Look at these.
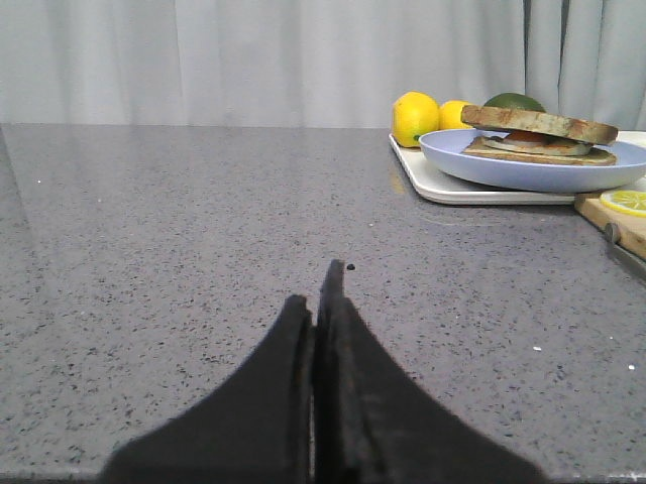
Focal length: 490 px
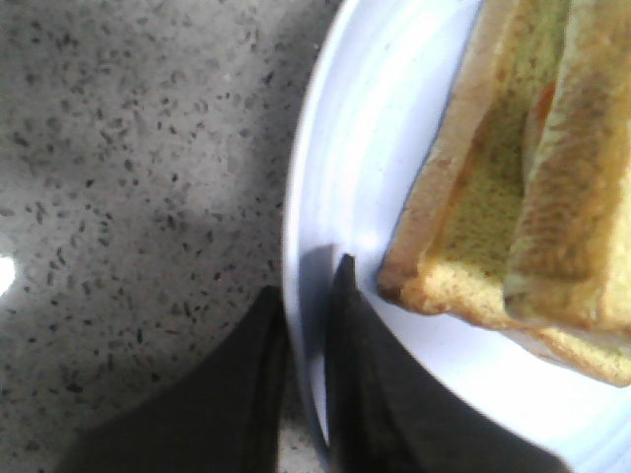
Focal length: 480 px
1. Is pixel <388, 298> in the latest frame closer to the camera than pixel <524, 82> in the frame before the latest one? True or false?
True.
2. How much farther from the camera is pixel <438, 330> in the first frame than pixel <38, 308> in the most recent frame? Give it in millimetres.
164
